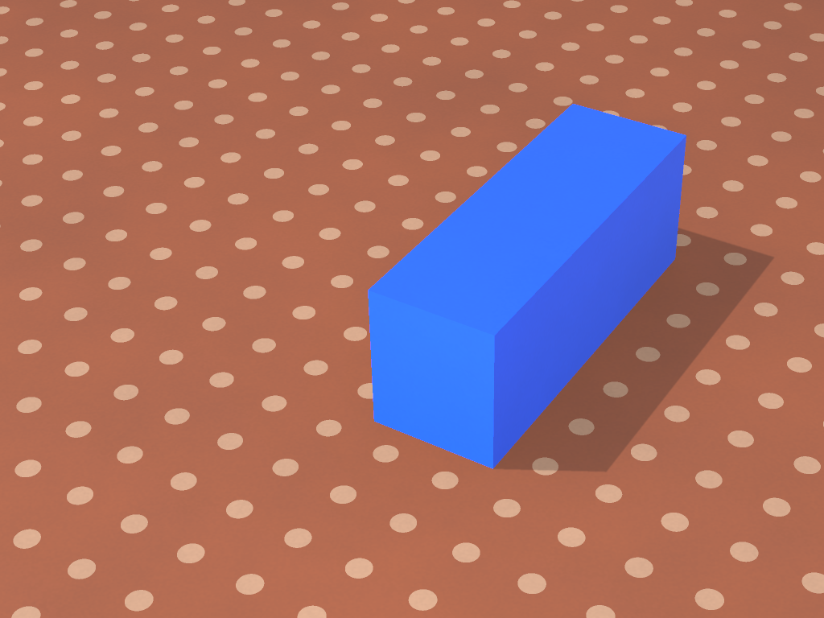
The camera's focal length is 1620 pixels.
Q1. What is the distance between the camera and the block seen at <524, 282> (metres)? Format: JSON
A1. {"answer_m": 0.34}

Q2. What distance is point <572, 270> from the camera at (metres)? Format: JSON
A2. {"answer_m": 0.35}

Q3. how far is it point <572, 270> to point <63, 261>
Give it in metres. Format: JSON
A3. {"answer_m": 0.14}

